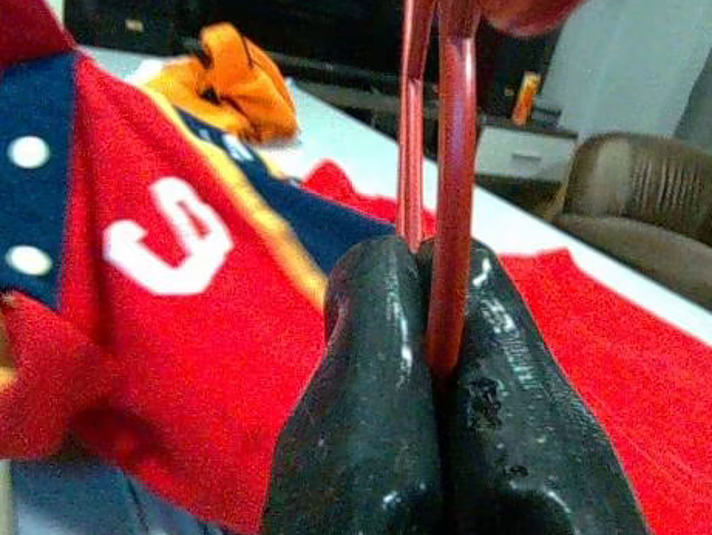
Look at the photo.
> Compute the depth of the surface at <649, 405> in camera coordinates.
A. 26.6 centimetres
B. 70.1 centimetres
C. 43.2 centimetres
C. 43.2 centimetres
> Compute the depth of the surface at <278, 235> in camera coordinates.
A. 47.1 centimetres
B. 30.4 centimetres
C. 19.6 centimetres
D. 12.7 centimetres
B. 30.4 centimetres
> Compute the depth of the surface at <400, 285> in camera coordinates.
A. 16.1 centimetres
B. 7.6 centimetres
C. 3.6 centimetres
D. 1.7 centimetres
B. 7.6 centimetres
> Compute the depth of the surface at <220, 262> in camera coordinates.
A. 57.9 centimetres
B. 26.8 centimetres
B. 26.8 centimetres
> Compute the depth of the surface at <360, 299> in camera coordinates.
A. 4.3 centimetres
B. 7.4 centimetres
B. 7.4 centimetres
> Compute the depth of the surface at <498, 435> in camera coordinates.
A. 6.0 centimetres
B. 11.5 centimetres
A. 6.0 centimetres
